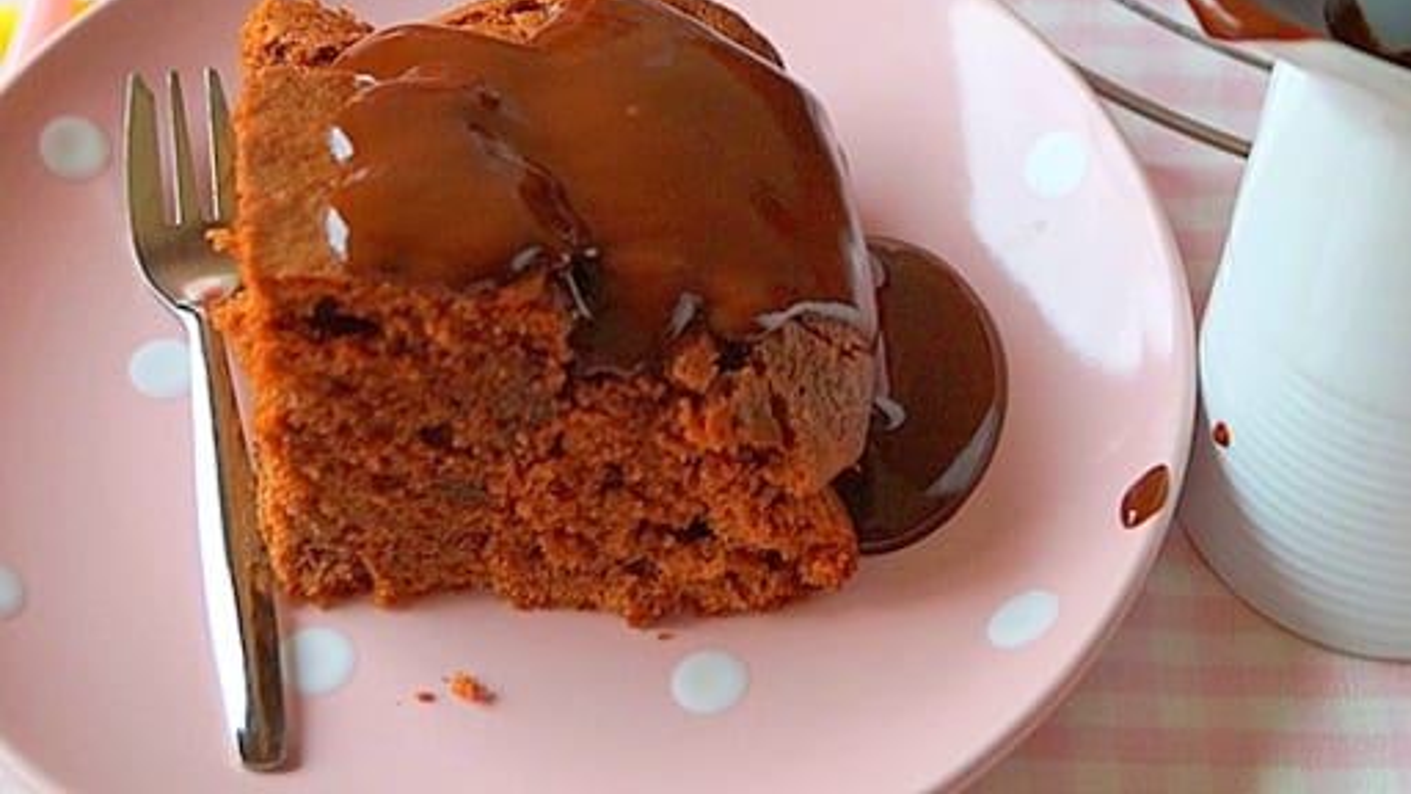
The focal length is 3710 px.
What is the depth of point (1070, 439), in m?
0.61
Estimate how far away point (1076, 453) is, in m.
0.61
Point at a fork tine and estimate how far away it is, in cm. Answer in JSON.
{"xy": [141, 158], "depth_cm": 64.6}
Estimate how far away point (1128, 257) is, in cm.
63.3
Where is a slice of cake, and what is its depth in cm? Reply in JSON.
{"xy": [547, 307], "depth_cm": 56.7}
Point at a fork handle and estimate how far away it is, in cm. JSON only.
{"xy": [232, 558], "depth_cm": 59.7}
